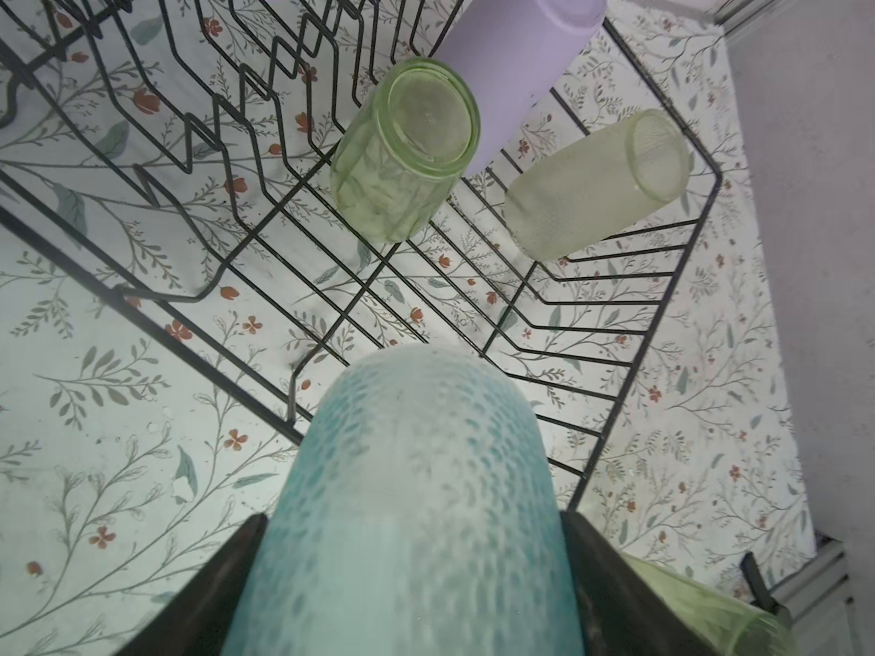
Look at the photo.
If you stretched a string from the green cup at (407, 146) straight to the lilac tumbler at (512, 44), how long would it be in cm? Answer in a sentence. As the crow flies, the green cup at (407, 146) to the lilac tumbler at (512, 44) is 8.1 cm.
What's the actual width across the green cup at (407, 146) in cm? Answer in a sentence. The green cup at (407, 146) is roughly 6.5 cm across.
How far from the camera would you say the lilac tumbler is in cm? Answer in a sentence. The depth of the lilac tumbler is 20.2 cm.
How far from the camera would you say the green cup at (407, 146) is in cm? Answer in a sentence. The green cup at (407, 146) lies at roughly 19.7 cm from the camera.
